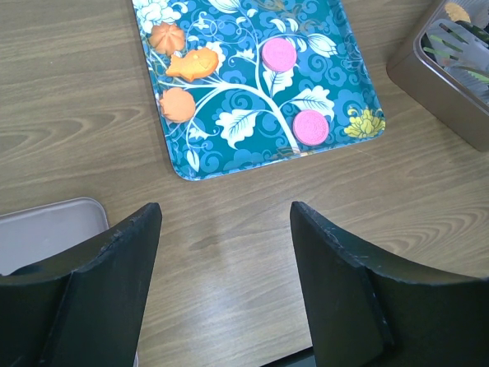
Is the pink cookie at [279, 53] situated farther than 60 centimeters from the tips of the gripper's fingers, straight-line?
Nope

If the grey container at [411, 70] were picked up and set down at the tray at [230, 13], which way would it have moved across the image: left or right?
Left

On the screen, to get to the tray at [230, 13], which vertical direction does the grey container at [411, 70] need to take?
Up

